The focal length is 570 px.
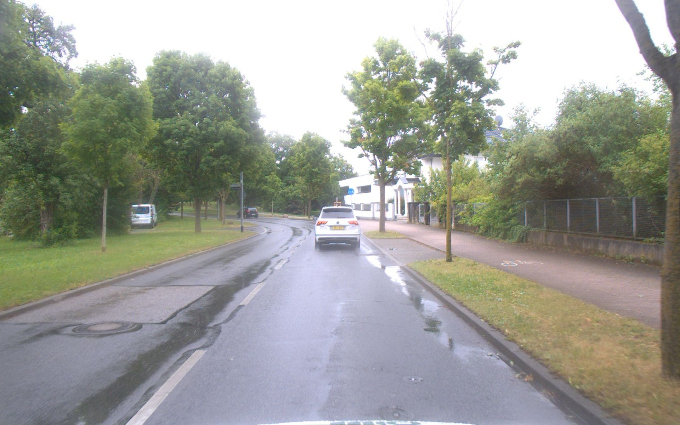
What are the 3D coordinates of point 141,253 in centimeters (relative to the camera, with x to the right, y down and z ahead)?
(-689, 144, 1930)

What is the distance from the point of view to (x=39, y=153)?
2486 cm

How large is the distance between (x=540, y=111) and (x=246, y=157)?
17246 mm

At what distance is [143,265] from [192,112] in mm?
24064

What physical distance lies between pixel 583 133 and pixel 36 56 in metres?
13.1

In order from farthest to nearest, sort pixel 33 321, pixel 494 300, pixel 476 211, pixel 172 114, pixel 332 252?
pixel 172 114 → pixel 476 211 → pixel 332 252 → pixel 494 300 → pixel 33 321

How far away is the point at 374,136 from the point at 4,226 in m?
23.2

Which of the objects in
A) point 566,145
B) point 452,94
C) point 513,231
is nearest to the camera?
point 452,94

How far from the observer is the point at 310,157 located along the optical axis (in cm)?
6543

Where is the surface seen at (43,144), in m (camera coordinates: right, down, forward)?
(-12.41, -2.53, 23.49)

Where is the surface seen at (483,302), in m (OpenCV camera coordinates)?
(2.21, 1.43, 9.16)

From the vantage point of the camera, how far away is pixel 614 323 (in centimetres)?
732

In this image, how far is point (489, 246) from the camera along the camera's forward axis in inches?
846

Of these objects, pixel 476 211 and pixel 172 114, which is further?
pixel 172 114

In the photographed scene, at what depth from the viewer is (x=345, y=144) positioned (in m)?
34.1

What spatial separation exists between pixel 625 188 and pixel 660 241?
219 centimetres

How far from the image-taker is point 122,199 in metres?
33.7

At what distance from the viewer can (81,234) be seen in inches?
1225

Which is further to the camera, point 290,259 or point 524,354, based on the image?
point 290,259

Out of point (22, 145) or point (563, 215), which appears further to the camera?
point (22, 145)

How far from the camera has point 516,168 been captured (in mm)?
17968

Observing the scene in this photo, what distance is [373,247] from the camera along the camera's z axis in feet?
80.9

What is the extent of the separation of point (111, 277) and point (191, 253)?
299 inches
